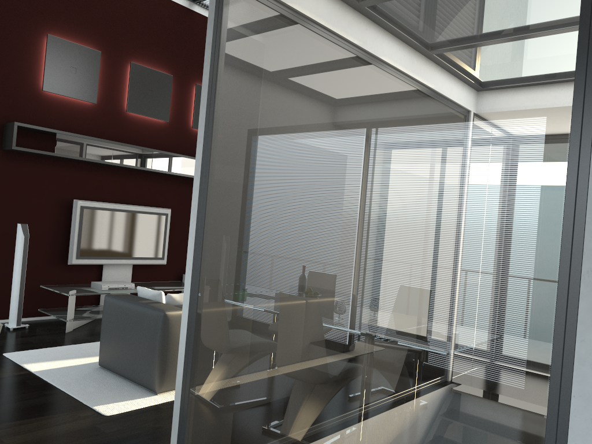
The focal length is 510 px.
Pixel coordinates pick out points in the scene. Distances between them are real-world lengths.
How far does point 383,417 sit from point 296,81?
1403mm

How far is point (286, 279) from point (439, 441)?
86 centimetres

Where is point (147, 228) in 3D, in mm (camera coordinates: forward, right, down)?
(7106, -2055, 92)

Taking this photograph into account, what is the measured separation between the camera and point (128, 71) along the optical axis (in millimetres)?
6960

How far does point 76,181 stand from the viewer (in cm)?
651

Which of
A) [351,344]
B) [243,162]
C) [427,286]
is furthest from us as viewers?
[243,162]

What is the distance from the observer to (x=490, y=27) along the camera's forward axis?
1.68 metres

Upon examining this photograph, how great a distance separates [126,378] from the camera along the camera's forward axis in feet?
13.9

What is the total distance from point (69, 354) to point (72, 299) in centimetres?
106

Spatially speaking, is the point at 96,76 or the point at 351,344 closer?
the point at 351,344

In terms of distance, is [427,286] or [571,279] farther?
[427,286]

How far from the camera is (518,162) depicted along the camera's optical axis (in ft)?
5.23

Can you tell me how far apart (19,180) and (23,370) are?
8.53 ft

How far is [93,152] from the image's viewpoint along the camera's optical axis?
6.35m

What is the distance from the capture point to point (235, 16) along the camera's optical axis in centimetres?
251

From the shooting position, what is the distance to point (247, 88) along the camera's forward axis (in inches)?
95.4

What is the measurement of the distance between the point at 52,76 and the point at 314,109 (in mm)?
5165

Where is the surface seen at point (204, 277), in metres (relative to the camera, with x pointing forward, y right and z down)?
(2.54, -0.45, 0.28)

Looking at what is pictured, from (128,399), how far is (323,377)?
2371mm

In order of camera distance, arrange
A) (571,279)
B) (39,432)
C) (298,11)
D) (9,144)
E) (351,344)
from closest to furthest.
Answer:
(571,279), (351,344), (298,11), (39,432), (9,144)

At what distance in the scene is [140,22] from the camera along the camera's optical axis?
7.05 m

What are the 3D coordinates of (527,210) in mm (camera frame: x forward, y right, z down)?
(1569, 709, -35)
